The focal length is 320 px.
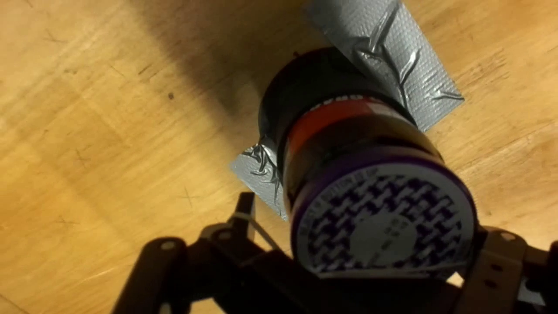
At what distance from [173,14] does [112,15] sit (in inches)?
1.58

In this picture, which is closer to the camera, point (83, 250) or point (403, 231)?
point (403, 231)

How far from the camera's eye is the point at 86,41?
216 mm

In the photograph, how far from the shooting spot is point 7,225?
0.284m

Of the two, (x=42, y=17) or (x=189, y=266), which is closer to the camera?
(x=189, y=266)

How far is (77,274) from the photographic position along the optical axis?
310 millimetres

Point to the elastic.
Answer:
(264,233)

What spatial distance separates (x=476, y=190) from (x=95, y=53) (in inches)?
12.23

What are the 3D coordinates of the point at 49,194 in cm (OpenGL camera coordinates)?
(-19.5, -3.0, -27.0)

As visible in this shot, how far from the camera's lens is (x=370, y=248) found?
0.405 ft

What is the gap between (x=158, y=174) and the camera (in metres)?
0.262

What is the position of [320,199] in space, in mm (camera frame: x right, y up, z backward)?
(14, -14, -114)

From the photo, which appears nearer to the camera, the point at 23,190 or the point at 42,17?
the point at 42,17

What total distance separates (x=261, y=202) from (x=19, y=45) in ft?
0.674

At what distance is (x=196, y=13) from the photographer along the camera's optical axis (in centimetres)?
20.9

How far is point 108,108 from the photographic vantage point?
0.237 m

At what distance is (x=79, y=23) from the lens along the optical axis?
0.212 m

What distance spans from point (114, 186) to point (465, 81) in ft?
0.932
